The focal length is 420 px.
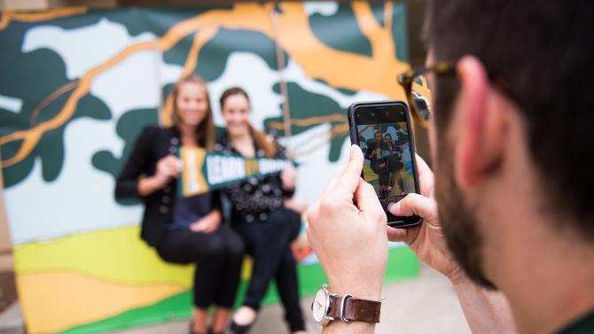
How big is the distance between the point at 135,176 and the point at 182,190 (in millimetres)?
283

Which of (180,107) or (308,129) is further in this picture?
(308,129)

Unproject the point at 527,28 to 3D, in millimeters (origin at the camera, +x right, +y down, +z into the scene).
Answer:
(252, -151, 462)

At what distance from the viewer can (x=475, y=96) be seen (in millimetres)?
492

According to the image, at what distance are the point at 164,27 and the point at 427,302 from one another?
7.38 feet

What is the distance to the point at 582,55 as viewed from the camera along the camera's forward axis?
44 cm

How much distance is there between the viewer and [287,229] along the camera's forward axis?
2338 millimetres

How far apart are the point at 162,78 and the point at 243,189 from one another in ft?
2.81

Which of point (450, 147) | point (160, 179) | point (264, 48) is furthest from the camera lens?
point (264, 48)

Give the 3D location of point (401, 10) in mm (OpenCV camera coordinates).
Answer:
(709, -1068, 2869)

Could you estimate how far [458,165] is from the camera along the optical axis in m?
0.55

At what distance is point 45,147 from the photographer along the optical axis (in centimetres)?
243

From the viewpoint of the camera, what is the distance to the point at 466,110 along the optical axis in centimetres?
51

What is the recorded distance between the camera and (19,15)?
238 cm

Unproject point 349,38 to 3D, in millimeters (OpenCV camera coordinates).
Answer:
(353, -860, 2820)

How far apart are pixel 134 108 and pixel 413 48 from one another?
5917 millimetres

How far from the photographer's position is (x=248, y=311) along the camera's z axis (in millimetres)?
2186

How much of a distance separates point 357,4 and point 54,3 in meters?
2.08

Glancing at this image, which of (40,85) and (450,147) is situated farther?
(40,85)

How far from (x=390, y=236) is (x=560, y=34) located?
61 cm

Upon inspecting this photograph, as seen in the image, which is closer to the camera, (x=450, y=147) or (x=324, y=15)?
(x=450, y=147)

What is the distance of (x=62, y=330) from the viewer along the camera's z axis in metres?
2.50

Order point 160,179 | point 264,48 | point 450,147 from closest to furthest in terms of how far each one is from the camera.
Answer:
1. point 450,147
2. point 160,179
3. point 264,48
